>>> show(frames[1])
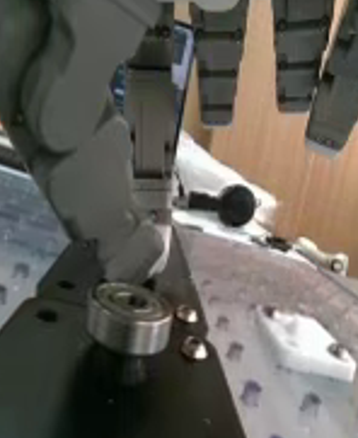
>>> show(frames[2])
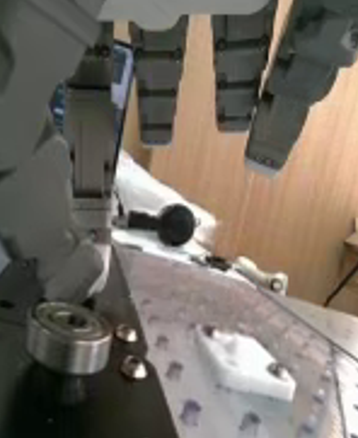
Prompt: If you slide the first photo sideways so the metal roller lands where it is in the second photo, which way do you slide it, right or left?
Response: Left.

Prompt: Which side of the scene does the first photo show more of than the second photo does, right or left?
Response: Left.

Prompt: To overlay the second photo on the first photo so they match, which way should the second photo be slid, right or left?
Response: Right.

